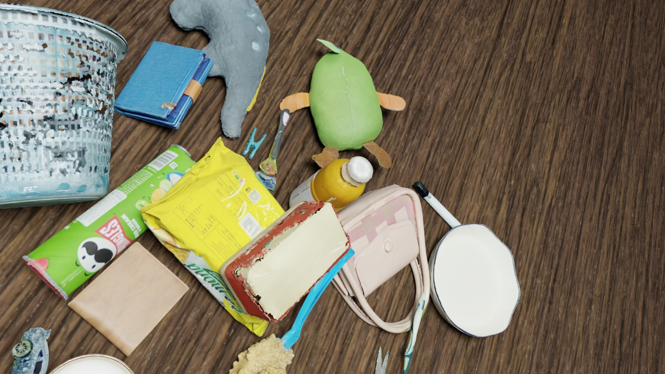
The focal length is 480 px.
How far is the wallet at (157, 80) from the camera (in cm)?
71.1
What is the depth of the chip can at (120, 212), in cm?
62.9
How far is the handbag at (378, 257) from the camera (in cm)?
79.6
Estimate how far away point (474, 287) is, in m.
0.858
